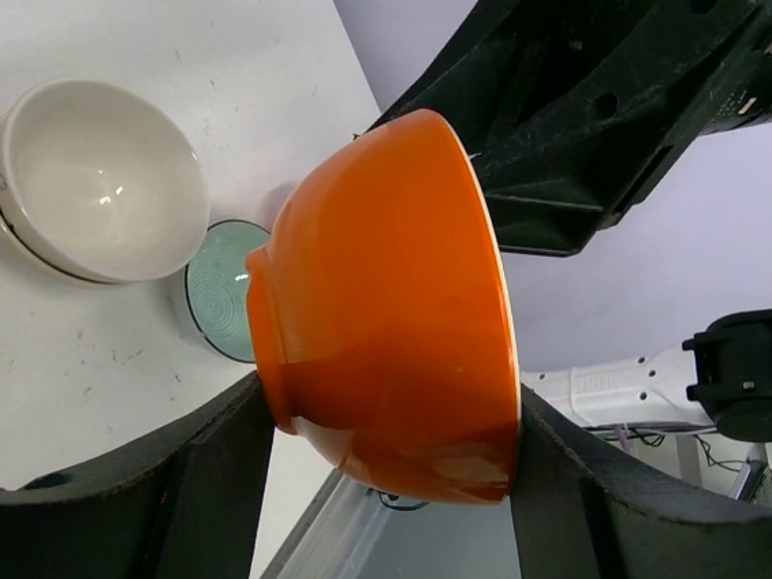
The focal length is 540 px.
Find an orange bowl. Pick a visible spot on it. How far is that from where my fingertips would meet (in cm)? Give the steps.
Where the fingertips would meet: pixel (392, 388), depth ≈ 14.9 cm
Orange bowl: pixel (380, 317), depth ≈ 11.1 cm
Ahead = object depth - fingertip depth = 11.1 - 14.9 = -3.8 cm
Right of the fingertips ≈ -0.1 cm
Down from the fingertips ≈ -1.9 cm
Distance = √(ahead² + right² + down²) = √((-3.8)² + (-0.1)² + (-1.9)²) = 4.2 cm
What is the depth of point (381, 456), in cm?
12.1
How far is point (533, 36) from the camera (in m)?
0.182
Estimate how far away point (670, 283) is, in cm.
73.8
